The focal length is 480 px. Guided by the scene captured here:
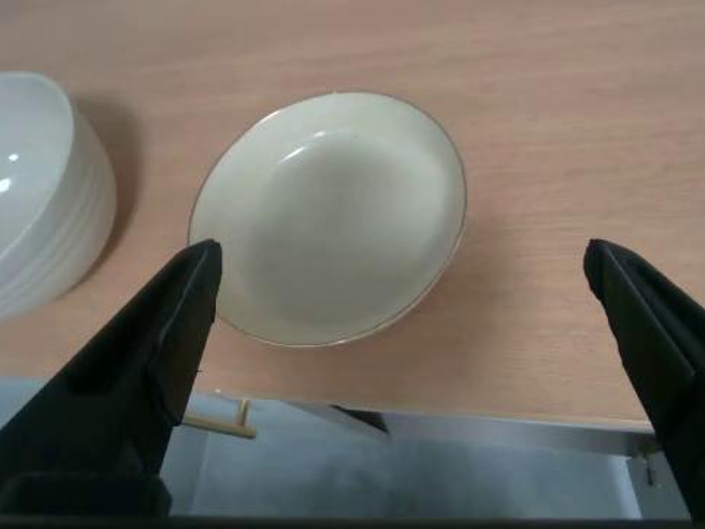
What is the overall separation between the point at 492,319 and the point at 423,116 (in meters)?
0.110

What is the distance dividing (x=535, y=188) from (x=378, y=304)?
96 mm

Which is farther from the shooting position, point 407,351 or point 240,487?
point 240,487

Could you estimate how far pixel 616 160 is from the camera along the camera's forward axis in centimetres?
22.6

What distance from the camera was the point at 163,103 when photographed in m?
0.346

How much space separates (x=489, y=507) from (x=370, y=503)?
222 mm

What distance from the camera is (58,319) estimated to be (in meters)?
0.293

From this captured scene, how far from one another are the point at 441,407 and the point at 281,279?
0.347 ft

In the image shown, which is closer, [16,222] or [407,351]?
[407,351]

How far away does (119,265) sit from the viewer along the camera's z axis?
0.968 ft

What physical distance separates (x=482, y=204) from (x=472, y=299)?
5.0 cm

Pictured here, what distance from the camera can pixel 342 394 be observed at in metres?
0.224

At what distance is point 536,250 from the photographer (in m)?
0.220

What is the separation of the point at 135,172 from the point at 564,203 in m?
0.266

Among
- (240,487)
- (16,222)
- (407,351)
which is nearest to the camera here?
(407,351)

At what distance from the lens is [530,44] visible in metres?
0.272

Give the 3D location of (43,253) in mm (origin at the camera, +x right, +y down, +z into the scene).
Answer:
(-151, -5, 241)

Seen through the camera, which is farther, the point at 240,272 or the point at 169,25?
the point at 169,25

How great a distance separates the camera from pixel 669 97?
9.08 inches

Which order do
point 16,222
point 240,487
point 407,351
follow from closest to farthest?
point 407,351
point 16,222
point 240,487

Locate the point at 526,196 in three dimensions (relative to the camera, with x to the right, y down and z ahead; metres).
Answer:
(0.086, -0.034, 0.233)

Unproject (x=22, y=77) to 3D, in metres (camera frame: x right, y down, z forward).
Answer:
(-0.191, -0.109, 0.284)

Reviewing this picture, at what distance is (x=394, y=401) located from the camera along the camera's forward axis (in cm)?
21.5
